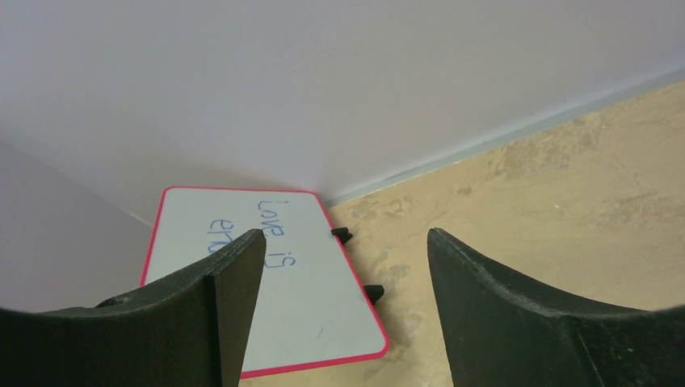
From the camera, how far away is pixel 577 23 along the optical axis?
448 mm

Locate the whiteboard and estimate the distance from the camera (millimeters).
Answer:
(275, 306), 454 millimeters

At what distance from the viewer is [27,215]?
72.5 centimetres

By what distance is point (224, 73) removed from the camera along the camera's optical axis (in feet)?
1.810

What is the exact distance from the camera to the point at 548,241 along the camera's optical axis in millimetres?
434

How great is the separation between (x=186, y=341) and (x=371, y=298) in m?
0.454

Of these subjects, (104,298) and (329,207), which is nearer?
(329,207)

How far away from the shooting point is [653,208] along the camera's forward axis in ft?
1.270

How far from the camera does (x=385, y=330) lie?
49.5 centimetres

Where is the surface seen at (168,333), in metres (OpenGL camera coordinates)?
(-0.037, -0.027, -0.071)

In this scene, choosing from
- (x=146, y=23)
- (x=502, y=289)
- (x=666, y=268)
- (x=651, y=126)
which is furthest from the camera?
(x=146, y=23)

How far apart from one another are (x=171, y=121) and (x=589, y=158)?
0.676m

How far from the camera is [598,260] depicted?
39.0 cm

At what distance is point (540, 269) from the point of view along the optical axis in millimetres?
421

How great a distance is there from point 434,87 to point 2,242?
86.3cm

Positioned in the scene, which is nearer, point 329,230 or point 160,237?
point 160,237

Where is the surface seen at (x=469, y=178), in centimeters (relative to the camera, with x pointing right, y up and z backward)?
(19.4, 3.4, -56.4)

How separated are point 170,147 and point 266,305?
42.2 cm
